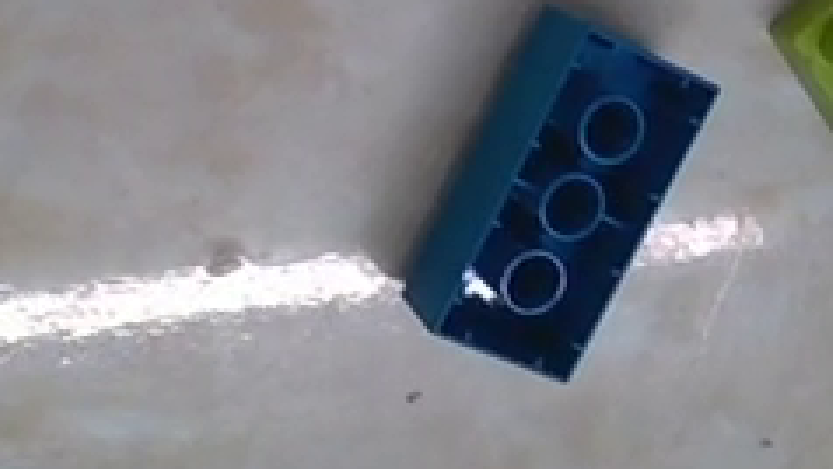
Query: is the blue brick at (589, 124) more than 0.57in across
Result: yep
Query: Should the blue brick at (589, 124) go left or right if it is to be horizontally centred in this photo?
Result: left
